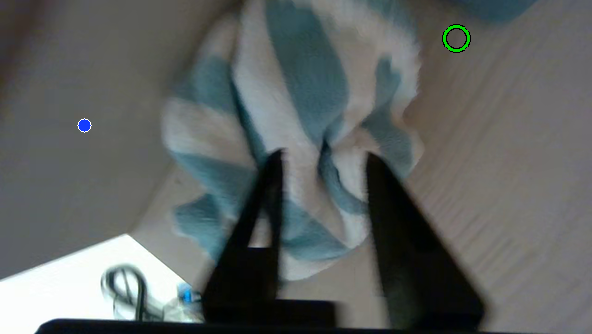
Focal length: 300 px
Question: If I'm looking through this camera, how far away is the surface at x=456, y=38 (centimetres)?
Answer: The z-distance from the camera to the surface at x=456, y=38 is 22.2 cm.

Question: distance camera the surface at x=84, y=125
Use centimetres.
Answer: By my estimate, the surface at x=84, y=125 is 16.4 cm from the camera.

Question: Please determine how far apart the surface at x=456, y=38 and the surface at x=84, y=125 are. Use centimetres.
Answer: Straight-line distance, the surface at x=456, y=38 to the surface at x=84, y=125: 25.3 cm.

